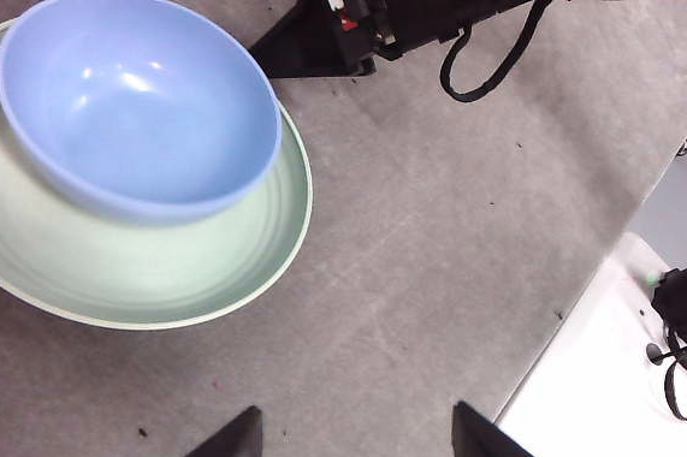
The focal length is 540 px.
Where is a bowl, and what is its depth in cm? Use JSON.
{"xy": [142, 111], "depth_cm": 31.6}
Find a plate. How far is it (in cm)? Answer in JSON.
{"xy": [92, 269], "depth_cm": 27.9}
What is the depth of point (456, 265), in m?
0.414
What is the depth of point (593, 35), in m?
0.631
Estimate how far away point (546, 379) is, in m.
0.415
